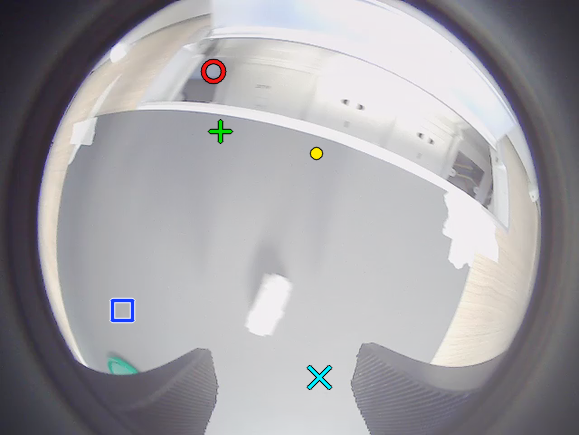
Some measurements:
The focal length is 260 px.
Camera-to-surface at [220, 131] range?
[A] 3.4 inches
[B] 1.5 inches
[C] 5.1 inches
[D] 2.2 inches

C

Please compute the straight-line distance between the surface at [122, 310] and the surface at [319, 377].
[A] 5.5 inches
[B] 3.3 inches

A

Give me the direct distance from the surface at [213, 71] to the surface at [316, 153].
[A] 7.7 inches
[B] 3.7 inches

A

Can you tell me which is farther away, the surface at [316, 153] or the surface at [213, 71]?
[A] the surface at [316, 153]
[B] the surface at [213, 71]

B

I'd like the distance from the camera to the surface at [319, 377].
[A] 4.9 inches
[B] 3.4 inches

A

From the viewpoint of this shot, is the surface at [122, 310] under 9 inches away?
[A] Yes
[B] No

A

